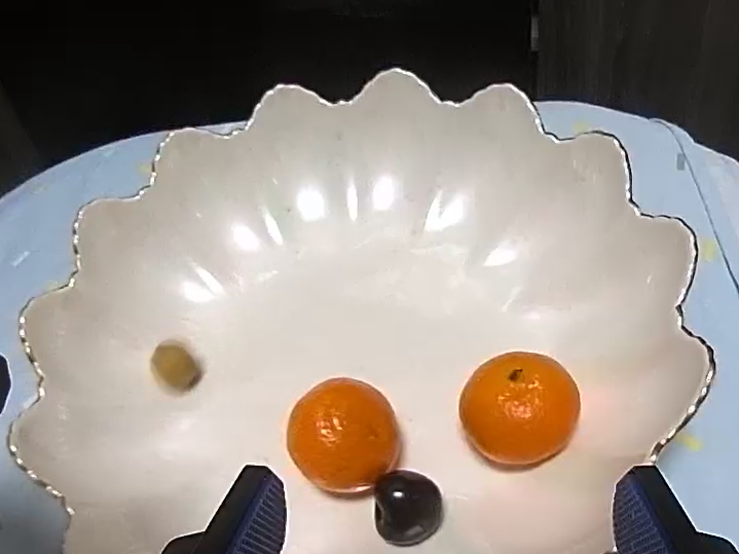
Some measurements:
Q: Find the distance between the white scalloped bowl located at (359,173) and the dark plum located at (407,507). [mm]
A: 184 millimeters
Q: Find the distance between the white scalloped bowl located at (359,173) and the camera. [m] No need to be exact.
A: 0.33 meters
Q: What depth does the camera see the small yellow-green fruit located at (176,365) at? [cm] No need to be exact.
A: 27 centimeters
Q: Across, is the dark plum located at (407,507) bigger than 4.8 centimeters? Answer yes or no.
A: no
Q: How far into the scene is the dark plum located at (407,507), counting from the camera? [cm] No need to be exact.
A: 22 centimeters
